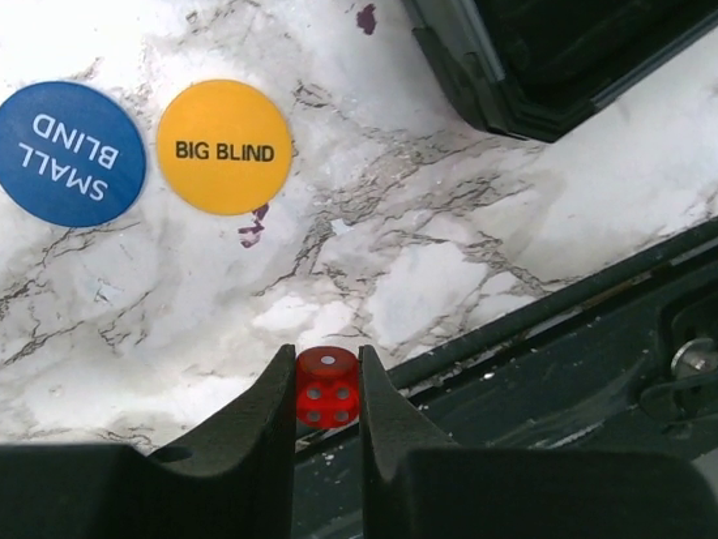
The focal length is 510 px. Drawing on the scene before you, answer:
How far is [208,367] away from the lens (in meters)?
0.215

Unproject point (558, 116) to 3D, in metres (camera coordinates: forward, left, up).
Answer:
(0.161, -0.062, 0.047)

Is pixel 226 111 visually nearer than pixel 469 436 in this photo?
Yes

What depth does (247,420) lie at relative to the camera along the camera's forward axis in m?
0.089

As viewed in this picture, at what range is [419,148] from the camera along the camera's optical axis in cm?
20.6

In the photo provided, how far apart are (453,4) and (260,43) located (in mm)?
71

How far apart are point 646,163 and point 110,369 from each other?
250 millimetres

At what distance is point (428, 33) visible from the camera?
169 millimetres

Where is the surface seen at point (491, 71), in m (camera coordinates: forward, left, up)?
(0.152, -0.039, 0.058)

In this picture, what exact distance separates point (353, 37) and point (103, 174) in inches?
3.98

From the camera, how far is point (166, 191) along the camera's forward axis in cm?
18.9

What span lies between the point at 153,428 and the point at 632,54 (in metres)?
0.231

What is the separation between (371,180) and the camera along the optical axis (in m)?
0.206

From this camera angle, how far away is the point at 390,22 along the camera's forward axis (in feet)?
0.619

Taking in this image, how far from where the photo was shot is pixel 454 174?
21.3 cm

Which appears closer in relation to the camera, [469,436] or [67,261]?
[67,261]

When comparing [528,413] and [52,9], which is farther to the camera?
[528,413]

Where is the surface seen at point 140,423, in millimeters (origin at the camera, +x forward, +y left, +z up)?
(216, 94, -66)

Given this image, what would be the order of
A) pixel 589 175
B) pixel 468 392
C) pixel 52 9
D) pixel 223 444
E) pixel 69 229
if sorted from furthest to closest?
pixel 468 392 → pixel 589 175 → pixel 69 229 → pixel 52 9 → pixel 223 444

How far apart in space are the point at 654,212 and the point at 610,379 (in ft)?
0.298

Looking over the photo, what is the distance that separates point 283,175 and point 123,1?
7.5 centimetres

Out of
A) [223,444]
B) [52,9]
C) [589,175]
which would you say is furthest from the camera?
[589,175]

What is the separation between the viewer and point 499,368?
25.4 centimetres
